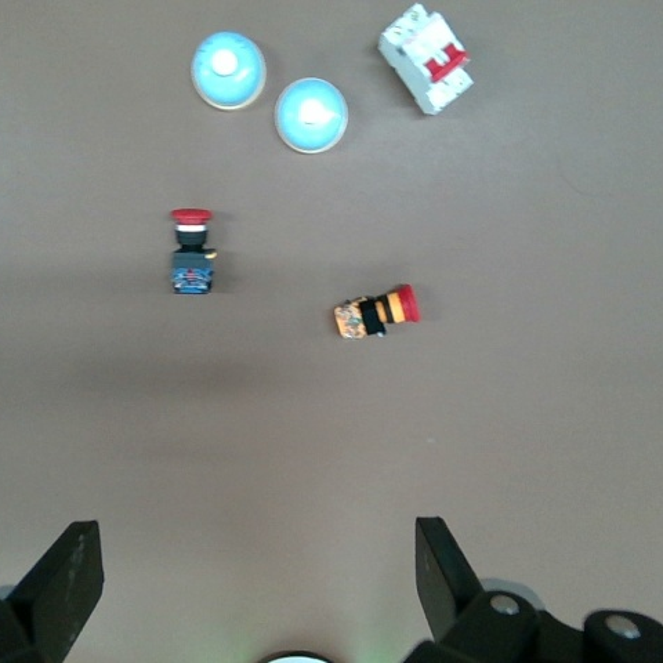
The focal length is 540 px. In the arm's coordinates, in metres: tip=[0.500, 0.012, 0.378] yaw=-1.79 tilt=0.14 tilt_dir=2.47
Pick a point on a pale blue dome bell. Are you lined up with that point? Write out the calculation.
Pale blue dome bell: pixel (227, 62)
Where the gripper would land: (301, 303)
Gap right in the image ≈ -0.059 m
Gap up in the image ≈ 0.211 m
Image right, in the arm's axes = (cos(yaw), sin(yaw)) = (cos(-1.79), sin(-1.79)) = (-0.217, -0.976)
Image up, in the arm's axes = (-sin(yaw), cos(yaw)) = (0.976, -0.217)
Move = gap right × image right + gap up × image up = -0.059 × (-0.217, -0.976) + 0.211 × (0.976, -0.217) = (0.219, 0.012) m
Goal = tip + move = (0.500, 0.012) + (0.219, 0.012) = (0.719, 0.024) m
Distance to move = √(0.219² + 0.012²) = 0.219 m
Lined up (within 0.02 m)? 0.219 ≥ 0.02, so no
